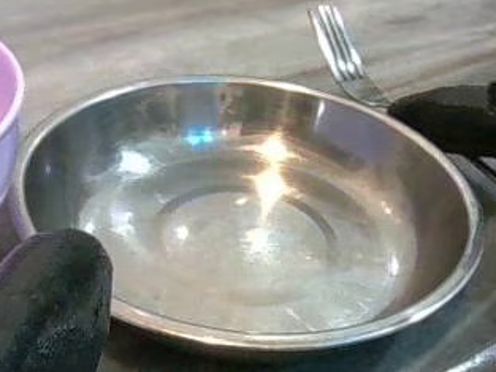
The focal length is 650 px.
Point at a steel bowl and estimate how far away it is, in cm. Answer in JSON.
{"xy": [273, 219], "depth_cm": 24.6}
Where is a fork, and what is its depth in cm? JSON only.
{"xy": [336, 45], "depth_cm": 35.7}
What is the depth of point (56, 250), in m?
0.089
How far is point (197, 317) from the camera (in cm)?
19.9
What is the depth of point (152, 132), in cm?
25.2
